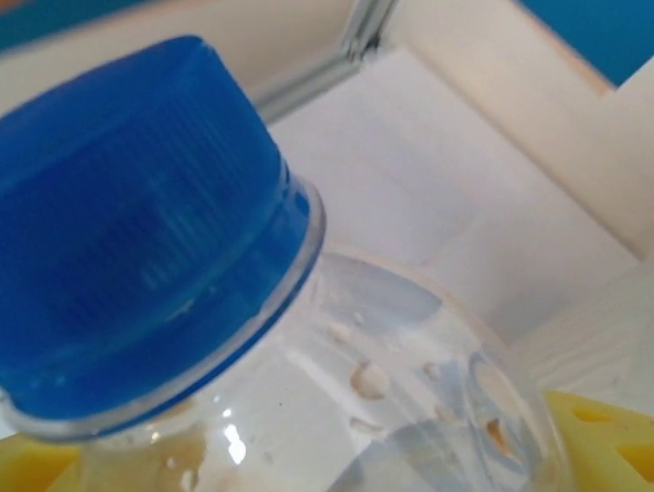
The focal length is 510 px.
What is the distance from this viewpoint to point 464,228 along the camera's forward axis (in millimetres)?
523

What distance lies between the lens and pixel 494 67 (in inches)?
22.50

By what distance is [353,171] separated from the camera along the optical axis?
51.1 centimetres

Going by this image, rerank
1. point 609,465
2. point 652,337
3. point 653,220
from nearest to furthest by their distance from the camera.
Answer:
point 609,465 < point 652,337 < point 653,220

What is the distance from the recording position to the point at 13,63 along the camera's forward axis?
30.4 centimetres

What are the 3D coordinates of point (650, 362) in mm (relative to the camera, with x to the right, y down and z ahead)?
(152, 55, 233)

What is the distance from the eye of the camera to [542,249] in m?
0.545

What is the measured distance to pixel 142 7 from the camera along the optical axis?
1.140 ft

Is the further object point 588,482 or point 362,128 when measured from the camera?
point 362,128

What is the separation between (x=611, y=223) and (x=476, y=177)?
18.0 centimetres

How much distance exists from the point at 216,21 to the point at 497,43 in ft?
1.028

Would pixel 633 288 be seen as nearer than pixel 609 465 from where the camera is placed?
No

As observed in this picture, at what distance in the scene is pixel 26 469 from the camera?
7.2cm

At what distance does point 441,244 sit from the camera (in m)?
0.504

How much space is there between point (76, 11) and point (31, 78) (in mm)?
52

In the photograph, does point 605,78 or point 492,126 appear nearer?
point 605,78

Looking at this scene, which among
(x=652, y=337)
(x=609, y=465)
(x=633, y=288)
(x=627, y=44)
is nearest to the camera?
(x=609, y=465)

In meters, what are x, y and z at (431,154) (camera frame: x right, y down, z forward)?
(0.115, -0.101, 0.557)

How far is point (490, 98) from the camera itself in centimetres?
59.7

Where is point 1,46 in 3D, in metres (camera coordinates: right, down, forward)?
(-0.183, -0.113, 0.290)

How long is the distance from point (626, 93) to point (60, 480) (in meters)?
0.575

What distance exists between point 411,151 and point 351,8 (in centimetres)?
19.6

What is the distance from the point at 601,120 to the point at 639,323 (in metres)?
0.353
